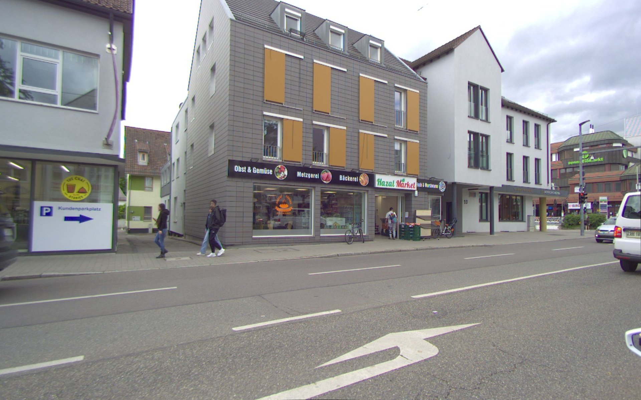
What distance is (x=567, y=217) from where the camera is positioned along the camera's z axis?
158 feet

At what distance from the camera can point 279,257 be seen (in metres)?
10.8

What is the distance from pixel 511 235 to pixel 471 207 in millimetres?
4806

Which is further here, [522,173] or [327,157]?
[522,173]

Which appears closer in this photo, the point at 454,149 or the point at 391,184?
the point at 391,184

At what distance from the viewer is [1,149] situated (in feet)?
29.9

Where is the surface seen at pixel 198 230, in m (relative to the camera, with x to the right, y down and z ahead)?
(-6.48, 1.39, 17.11)

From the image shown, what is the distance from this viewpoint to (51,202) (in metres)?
5.71

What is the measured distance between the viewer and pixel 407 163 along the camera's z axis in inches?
728

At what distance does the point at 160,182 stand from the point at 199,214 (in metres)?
20.0

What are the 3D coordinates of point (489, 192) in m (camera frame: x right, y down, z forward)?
(11.87, -0.65, 23.48)

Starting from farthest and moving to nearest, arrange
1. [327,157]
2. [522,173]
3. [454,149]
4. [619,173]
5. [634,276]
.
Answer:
[619,173], [522,173], [454,149], [327,157], [634,276]

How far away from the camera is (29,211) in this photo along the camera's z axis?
18.1 ft

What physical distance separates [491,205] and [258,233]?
70.1 feet

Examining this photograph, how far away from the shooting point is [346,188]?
16485 mm

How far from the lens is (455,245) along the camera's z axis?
15428mm

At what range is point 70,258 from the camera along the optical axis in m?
5.78

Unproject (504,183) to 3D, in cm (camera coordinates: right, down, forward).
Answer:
(1477, -152, 2678)

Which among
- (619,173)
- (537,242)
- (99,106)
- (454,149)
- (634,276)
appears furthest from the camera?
(619,173)

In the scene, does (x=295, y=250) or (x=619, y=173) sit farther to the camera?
(x=619, y=173)

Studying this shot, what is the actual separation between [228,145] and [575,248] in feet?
48.9

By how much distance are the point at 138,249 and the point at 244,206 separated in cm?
416

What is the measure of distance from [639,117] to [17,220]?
91463 millimetres
